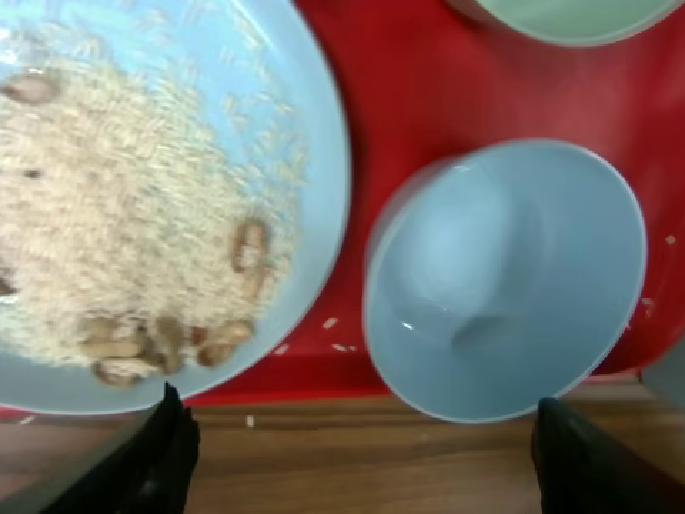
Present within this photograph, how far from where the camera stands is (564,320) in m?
0.209

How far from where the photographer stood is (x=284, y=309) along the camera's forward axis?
0.196 m

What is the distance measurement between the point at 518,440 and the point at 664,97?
0.656 feet

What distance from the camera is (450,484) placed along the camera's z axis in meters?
0.272

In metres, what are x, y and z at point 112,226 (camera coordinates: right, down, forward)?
(-0.085, -0.011, 0.174)

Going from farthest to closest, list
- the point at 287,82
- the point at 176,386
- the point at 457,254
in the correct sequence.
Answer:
the point at 457,254 → the point at 176,386 → the point at 287,82

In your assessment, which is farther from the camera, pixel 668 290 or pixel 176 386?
pixel 668 290

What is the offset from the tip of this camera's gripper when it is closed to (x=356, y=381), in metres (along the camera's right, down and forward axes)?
(0.003, 0.025, 0.124)

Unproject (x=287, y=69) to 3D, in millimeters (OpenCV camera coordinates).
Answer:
(-19, -66, 164)

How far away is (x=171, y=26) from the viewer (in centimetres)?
15.8

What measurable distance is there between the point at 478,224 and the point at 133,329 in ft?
0.506

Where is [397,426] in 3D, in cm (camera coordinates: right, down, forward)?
(3.0, 9.2, 24.9)

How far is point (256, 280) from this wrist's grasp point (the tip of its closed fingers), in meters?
0.109

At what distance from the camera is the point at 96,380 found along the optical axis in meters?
0.190

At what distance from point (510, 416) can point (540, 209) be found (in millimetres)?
92

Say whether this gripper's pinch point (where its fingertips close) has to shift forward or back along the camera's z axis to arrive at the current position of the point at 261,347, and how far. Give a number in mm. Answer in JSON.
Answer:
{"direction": "forward", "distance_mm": 101}

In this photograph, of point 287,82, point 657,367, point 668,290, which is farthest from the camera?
point 657,367

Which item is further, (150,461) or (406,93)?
(406,93)

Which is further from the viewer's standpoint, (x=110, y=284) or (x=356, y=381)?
(x=356, y=381)

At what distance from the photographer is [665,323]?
9.79 inches

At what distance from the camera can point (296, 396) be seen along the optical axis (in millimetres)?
211

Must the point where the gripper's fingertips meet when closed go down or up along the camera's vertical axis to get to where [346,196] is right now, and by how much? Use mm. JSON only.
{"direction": "up", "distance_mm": 57}

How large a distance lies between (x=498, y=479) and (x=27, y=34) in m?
0.313

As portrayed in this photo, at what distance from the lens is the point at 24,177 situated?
16.5 centimetres

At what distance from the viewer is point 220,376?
194 millimetres

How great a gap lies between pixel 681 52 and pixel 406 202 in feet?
0.489

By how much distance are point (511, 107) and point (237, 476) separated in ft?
0.732
